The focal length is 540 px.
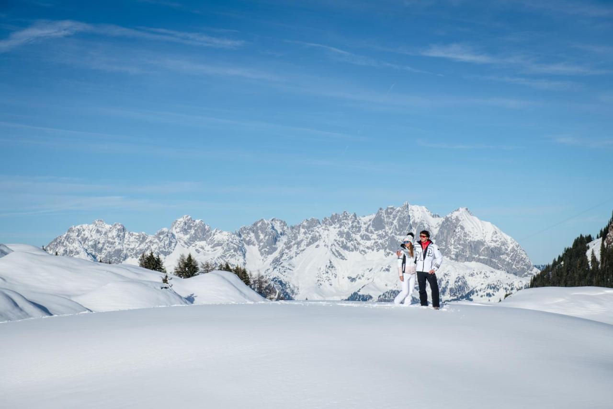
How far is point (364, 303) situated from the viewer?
21.5 metres

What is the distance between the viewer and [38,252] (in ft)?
172

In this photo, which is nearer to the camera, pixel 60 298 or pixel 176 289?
pixel 60 298

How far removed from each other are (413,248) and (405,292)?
1.99 m

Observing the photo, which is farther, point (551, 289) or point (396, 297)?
point (551, 289)

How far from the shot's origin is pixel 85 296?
37.3 meters

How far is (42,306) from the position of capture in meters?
32.8

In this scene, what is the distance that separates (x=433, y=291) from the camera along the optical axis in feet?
57.4

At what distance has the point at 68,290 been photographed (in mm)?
41156

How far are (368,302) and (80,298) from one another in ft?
78.6

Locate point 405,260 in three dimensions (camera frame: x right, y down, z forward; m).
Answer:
(3.37, 1.91, 18.33)

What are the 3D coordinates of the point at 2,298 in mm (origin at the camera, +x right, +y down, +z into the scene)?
(-17143, 5296, 30344)

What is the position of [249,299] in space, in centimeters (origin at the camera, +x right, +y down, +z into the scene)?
(-511, 853, 4841)

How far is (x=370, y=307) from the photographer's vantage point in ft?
58.7

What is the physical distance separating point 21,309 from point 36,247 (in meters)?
29.6

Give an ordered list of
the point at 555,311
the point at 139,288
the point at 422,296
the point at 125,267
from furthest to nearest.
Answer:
the point at 125,267
the point at 139,288
the point at 555,311
the point at 422,296

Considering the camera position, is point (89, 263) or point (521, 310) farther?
point (89, 263)

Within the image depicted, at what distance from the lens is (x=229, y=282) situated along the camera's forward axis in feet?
168

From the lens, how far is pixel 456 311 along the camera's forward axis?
16938 millimetres

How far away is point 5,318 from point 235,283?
25.0 metres

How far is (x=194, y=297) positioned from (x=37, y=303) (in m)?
15.4

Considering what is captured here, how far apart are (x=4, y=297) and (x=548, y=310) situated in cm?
3121

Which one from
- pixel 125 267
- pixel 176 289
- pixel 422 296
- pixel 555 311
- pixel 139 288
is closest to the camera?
pixel 422 296
